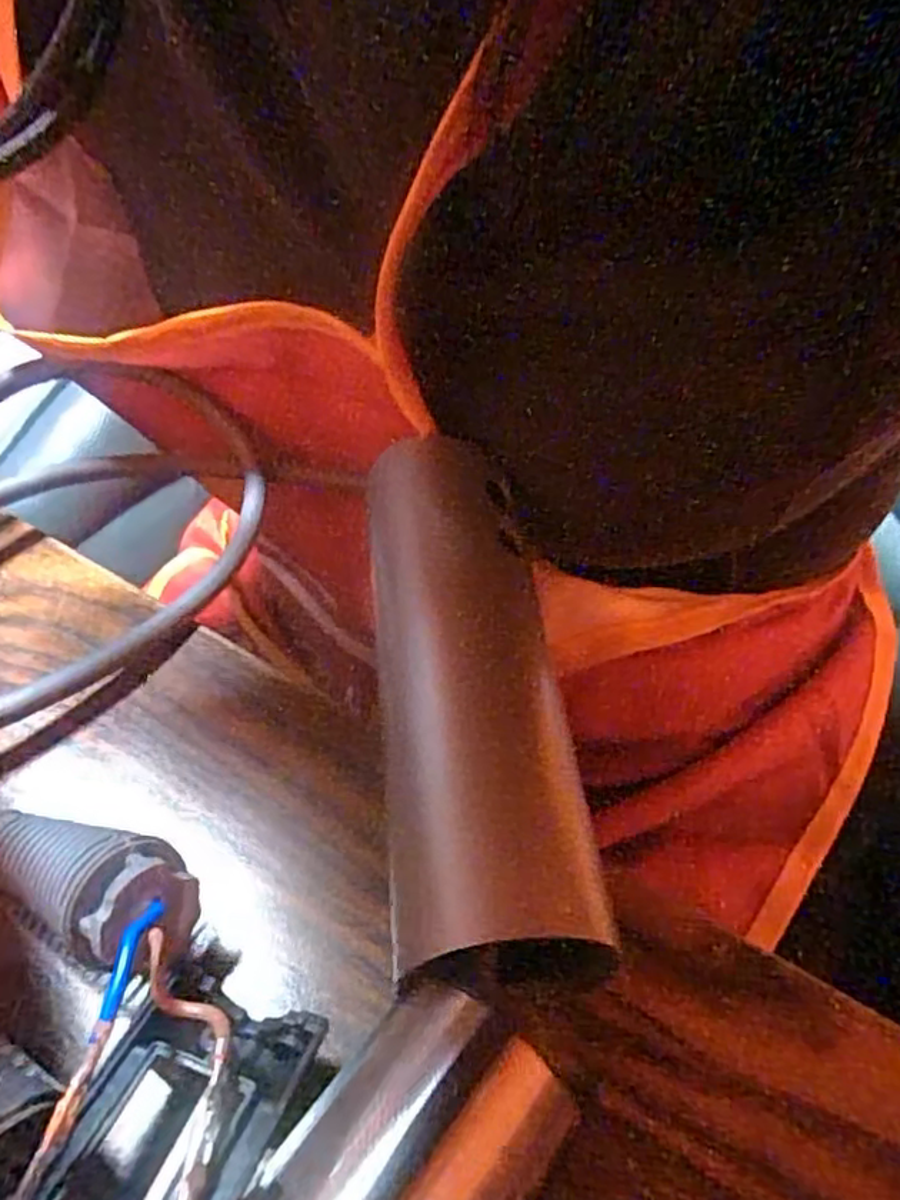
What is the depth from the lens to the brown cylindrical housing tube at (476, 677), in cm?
18.0
